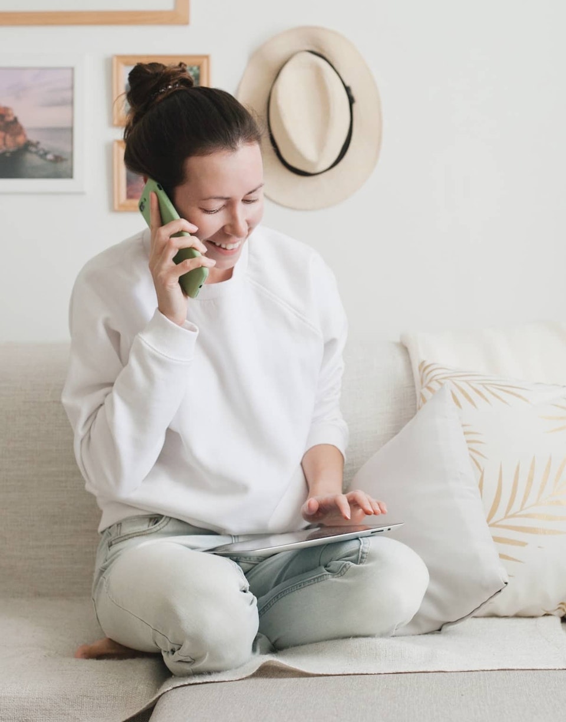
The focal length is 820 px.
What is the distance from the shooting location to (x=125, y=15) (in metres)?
2.11

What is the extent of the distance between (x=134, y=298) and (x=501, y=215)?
1211 millimetres

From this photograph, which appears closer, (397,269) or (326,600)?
(326,600)

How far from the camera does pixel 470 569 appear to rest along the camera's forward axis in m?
1.31

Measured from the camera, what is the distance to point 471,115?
2150 mm

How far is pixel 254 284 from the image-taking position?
56.3 inches

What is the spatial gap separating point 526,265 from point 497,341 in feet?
1.68

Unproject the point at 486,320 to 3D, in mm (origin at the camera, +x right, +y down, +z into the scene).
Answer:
(547, -110, 2195)

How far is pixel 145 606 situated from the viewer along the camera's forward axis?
1.15 m

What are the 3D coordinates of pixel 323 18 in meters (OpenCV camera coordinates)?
(0.11, -0.89, 2.12)

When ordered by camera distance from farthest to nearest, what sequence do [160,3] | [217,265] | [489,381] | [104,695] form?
[160,3] → [489,381] → [217,265] → [104,695]

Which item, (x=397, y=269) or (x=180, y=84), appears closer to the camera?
(x=180, y=84)

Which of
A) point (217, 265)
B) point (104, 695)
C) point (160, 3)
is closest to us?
point (104, 695)

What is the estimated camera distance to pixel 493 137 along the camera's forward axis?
2156mm

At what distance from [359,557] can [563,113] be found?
57.5 inches

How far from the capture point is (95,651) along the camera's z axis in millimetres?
1262

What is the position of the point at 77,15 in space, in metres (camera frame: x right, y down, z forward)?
(-0.53, -0.89, 2.11)

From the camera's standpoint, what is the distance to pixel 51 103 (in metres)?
2.13

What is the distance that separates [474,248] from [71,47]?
1185 millimetres

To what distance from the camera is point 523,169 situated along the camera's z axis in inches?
85.2

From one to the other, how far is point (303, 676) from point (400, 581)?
215 mm

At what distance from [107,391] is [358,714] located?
64cm

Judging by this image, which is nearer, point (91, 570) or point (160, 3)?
point (91, 570)
